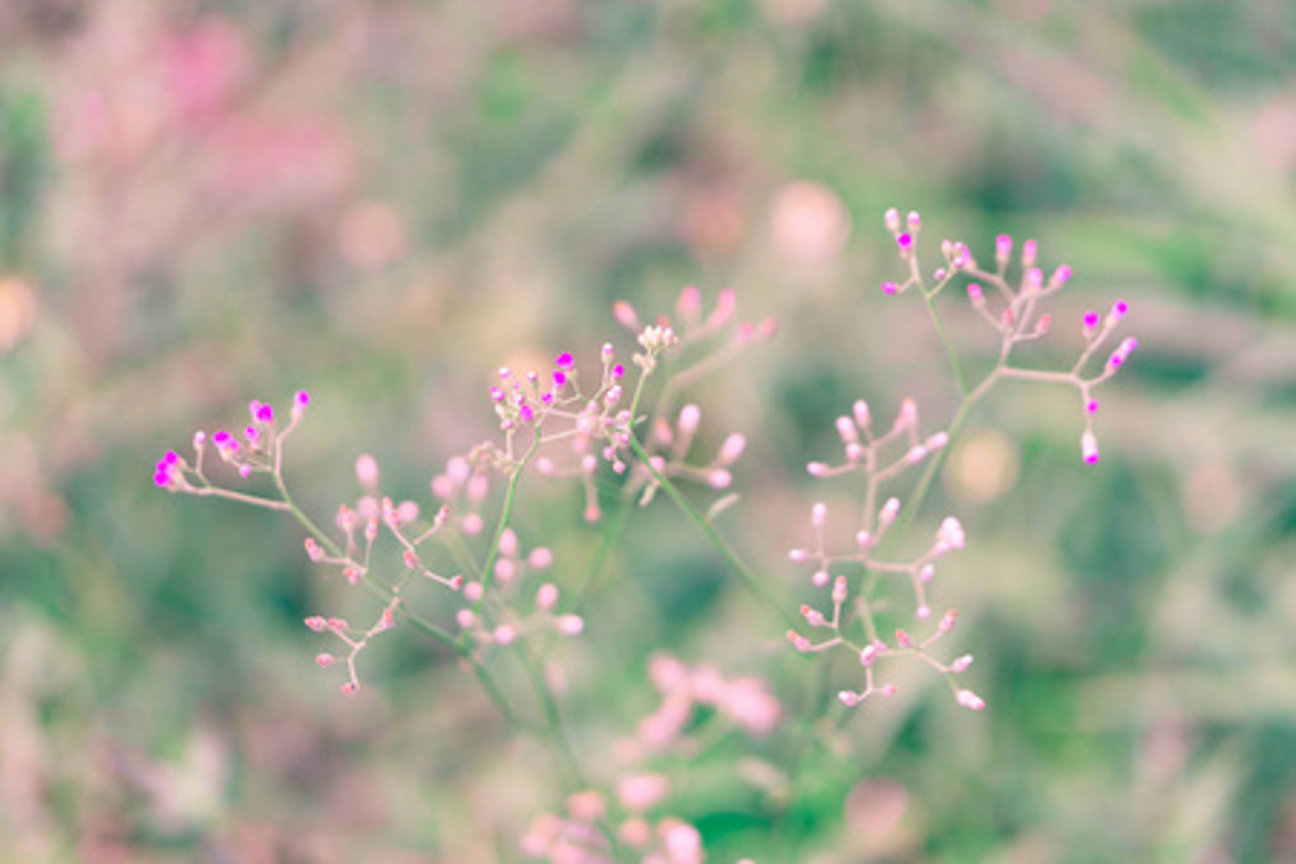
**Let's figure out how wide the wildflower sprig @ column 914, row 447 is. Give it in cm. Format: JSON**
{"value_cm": 4.3}

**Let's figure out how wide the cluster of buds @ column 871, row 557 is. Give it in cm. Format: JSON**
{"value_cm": 3.3}

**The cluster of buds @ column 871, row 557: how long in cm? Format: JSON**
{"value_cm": 5.5}

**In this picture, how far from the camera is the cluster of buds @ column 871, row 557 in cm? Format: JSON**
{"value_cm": 35.9}

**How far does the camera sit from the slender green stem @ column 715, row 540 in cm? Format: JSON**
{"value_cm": 24.5}

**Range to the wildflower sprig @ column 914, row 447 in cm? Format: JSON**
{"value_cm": 28.1}

